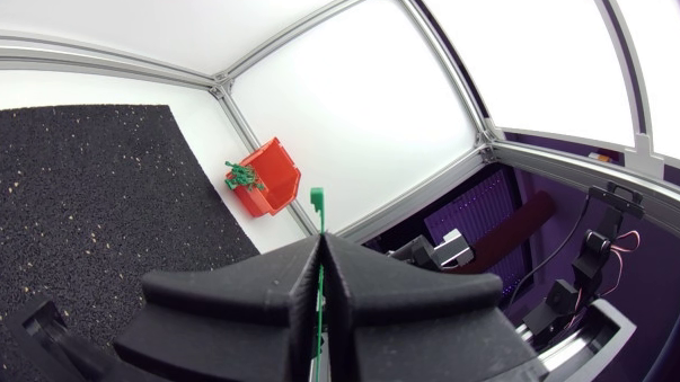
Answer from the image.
### What depth does the camera see the point at (359, 180) at, in mm? Digits only.
904

### how far away is the point at (418, 69) from the camera in this shot
Use mm. Digits only.
796

### how far is it the point at (319, 89) to the point at (122, 172)
Use mm. Digits only.
679

### please estimate depth for the point at (343, 96)
Use mm. Digits only.
820

### What depth would a depth sensor at the camera report for the point at (500, 148), in mm? Digits only.
757

### Tell me the distance from the camera to the point at (353, 175). Use mm. Digits only.
898

